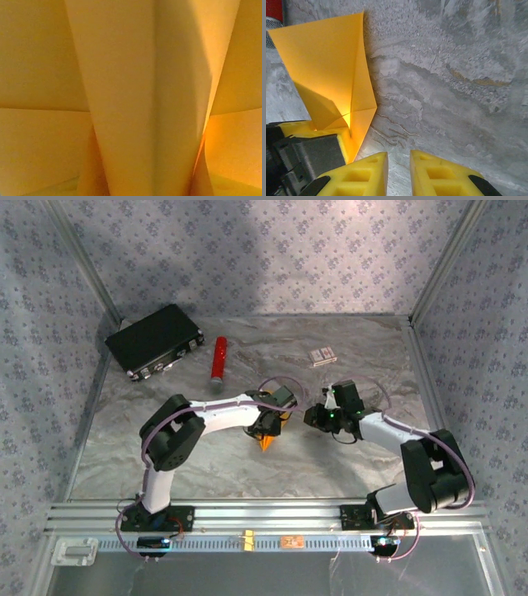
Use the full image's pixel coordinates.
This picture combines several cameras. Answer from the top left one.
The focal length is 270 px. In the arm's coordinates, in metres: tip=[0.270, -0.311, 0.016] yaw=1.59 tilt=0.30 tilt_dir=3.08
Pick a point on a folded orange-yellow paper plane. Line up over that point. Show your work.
Folded orange-yellow paper plane: pixel (145, 57)
Going straight down, the gripper lands at: (145, 187)
Gap right in the picture ≈ 0.000 m
Gap up in the picture ≈ 0.045 m
Picture right, in the arm's axes = (cos(yaw), sin(yaw)) = (cos(1.59), sin(1.59)) = (-0.019, 1.000)
Picture up, in the arm's axes = (-sin(yaw), cos(yaw)) = (-1.000, -0.019)
Move = gap right × picture right + gap up × picture up = 0.000 × (-0.019, 1.000) + 0.045 × (-1.000, -0.019) = (-0.045, -0.001) m
Goal = tip + move = (0.270, -0.311) + (-0.045, -0.001) = (0.225, -0.312) m
Length of the move = √((-0.045)² + (-0.001)²) = 0.045 m
Lined up before moving (within 0.02 m)? 0.045 ≥ 0.02, so no
